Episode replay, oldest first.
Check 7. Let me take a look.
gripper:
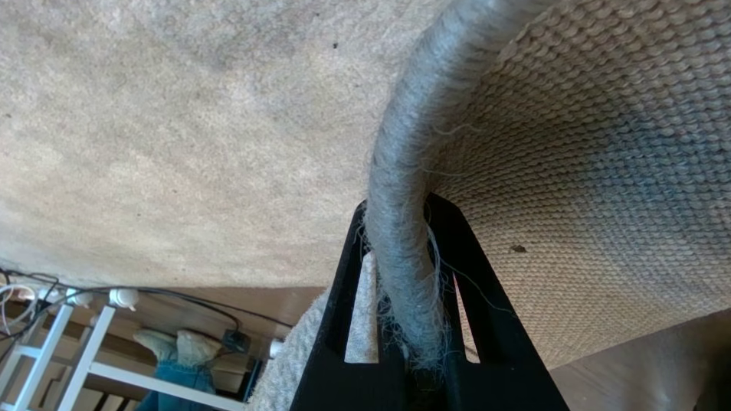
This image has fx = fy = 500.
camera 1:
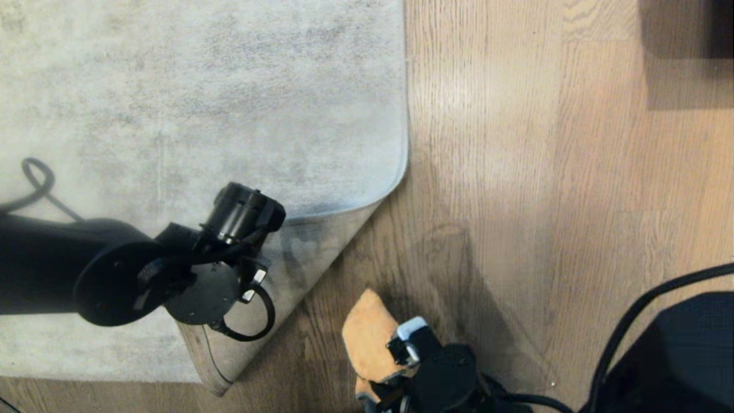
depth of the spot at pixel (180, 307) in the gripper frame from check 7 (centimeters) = 102.4
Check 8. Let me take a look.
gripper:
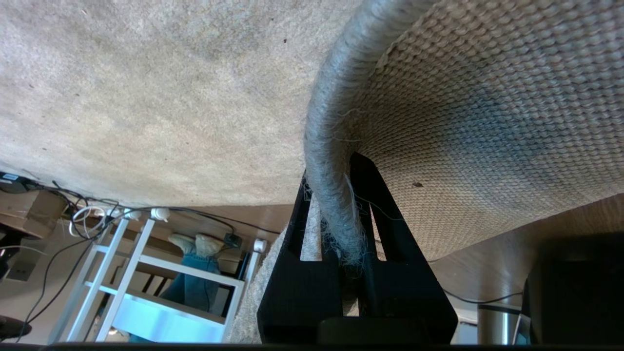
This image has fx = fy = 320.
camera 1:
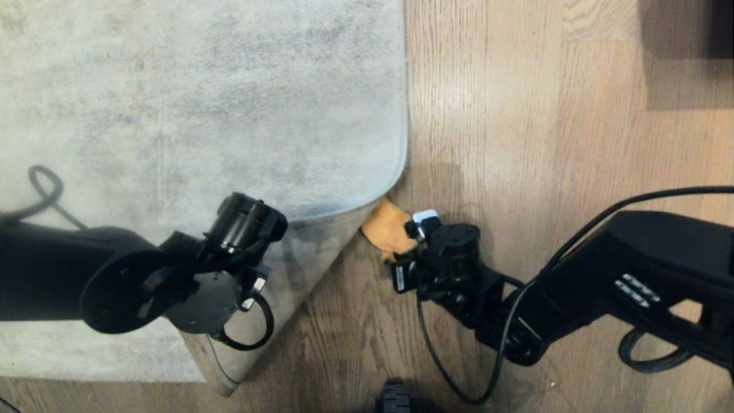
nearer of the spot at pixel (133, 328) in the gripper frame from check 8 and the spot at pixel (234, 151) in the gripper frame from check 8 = spot at pixel (234, 151) in the gripper frame from check 8
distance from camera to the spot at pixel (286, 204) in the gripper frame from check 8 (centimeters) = 62.2
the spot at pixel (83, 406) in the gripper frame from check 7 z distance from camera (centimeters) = 207.6
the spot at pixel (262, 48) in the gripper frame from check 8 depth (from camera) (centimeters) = 23.3
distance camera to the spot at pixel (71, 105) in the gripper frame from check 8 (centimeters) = 40.4
